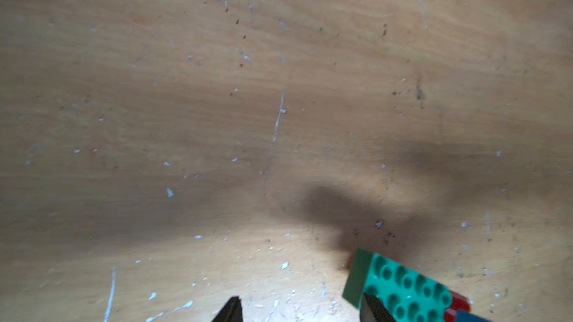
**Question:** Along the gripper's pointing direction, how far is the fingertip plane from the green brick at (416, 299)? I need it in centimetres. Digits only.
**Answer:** 2.7

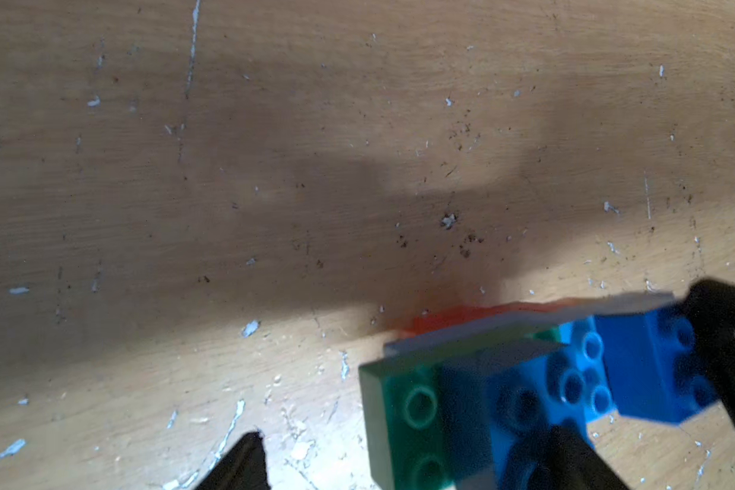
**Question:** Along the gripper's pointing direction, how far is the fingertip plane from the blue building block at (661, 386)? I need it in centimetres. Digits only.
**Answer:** 2.3

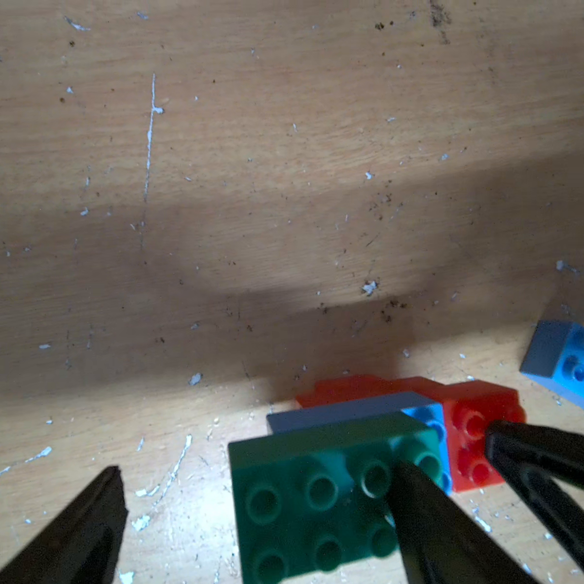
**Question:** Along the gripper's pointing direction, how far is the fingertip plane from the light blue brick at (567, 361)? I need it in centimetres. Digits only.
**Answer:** 6.7

